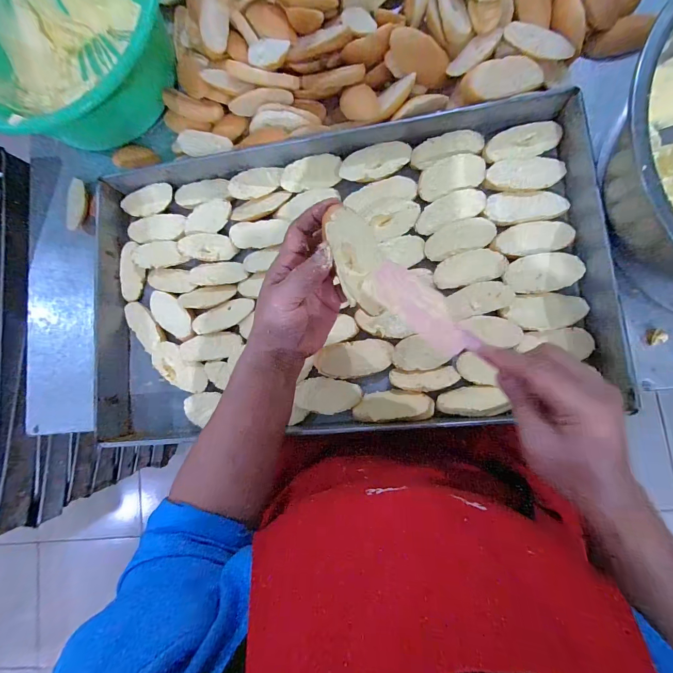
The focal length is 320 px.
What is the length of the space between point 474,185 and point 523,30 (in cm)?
19.2

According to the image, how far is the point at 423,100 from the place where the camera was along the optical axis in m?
0.40

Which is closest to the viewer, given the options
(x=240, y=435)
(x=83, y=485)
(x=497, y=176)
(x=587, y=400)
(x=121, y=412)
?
(x=587, y=400)

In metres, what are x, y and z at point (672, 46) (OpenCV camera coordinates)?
(0.345, -0.298, 0.331)

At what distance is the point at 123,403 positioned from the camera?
17.59 inches

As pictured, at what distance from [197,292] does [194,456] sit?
0.779 feet

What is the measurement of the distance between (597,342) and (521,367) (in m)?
0.21

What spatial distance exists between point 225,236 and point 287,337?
25.5 centimetres

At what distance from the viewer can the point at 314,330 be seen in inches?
11.61

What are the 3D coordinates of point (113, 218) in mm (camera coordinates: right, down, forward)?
(-318, -168, 461)

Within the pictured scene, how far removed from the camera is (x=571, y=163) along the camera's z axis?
0.38 m

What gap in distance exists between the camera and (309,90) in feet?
1.44

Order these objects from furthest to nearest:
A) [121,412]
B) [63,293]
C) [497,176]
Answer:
[63,293]
[121,412]
[497,176]

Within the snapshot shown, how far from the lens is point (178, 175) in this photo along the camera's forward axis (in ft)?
1.48

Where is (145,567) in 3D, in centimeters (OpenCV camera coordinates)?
(-14.3, 17.3, 24.1)

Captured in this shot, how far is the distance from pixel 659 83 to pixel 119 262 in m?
0.71

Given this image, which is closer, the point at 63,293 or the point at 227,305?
the point at 227,305

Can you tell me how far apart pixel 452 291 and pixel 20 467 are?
0.79 m

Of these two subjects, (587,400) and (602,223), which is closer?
(587,400)

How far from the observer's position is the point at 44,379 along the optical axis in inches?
18.94

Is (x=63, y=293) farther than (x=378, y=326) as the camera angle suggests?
Yes

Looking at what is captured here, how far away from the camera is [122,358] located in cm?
45.3

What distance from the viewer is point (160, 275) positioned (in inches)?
17.86
